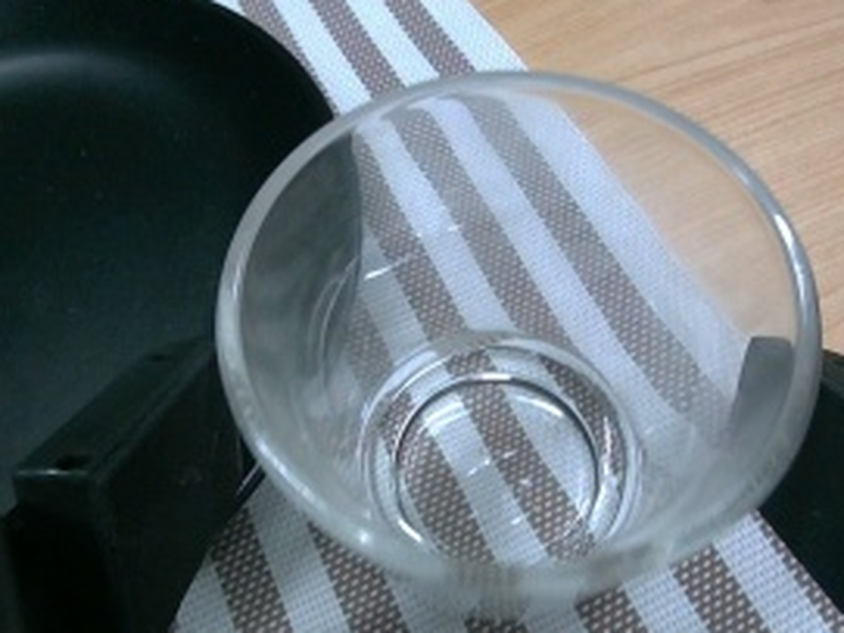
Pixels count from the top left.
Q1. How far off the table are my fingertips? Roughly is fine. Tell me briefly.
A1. The drop is 5 cm.

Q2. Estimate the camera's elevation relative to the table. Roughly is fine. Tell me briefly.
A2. The camera is at 16 cm.

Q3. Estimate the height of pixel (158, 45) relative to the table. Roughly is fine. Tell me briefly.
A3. It's 2 cm up.

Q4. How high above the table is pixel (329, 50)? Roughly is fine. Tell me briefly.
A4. It's 0 cm up.

